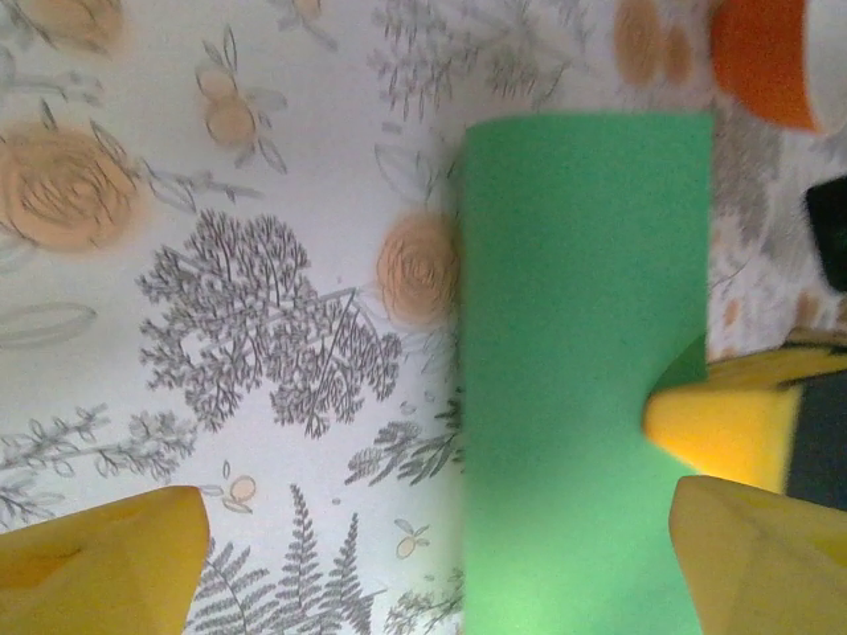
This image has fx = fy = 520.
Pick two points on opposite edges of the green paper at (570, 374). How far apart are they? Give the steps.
Physical span ≈ 7.6 cm
Opposite edges: (465, 374), (704, 374)
Span in the image = 704 − 465 = 239 px
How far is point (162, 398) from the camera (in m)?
0.132
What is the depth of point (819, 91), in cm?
31.1
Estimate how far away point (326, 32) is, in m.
0.149
